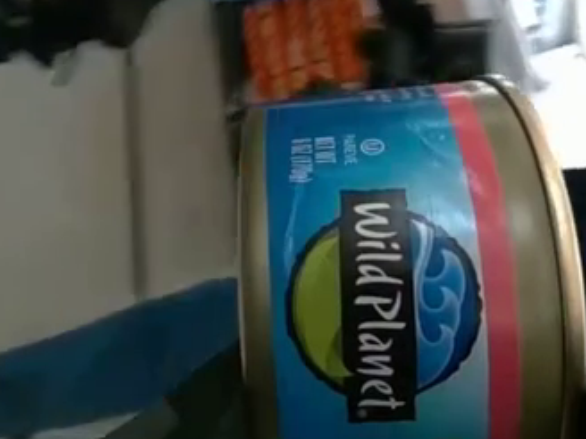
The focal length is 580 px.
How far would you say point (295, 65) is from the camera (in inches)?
148.67

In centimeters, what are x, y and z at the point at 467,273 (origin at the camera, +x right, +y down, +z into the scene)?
(2.3, 0.7, 7.4)

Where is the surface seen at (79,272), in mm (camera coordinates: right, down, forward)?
(-740, 187, 2072)

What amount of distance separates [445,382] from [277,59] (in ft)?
12.742

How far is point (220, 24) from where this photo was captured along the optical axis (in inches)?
156.68

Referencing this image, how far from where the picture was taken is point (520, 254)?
75 mm

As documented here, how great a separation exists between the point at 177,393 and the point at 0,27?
80.0 cm

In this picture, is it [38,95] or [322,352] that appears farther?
[38,95]

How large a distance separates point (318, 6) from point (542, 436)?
3.957 m

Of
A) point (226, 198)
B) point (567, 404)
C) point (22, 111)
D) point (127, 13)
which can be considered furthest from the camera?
point (226, 198)

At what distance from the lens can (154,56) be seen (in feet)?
10.051

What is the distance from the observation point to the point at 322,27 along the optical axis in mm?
3754

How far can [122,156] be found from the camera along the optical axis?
2537 mm

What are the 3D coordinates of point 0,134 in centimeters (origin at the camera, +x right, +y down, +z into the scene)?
(-92.6, -26.7, 193.0)

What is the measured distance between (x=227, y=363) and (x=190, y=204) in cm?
293.1

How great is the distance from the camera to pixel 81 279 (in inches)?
81.47

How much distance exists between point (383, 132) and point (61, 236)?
2.113m

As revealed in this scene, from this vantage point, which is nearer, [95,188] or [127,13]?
[127,13]

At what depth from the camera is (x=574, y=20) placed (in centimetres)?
320.0

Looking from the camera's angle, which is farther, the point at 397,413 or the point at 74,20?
the point at 74,20

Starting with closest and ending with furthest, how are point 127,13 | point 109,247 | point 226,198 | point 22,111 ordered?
point 127,13 < point 22,111 < point 109,247 < point 226,198

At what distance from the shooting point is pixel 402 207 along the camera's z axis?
78mm
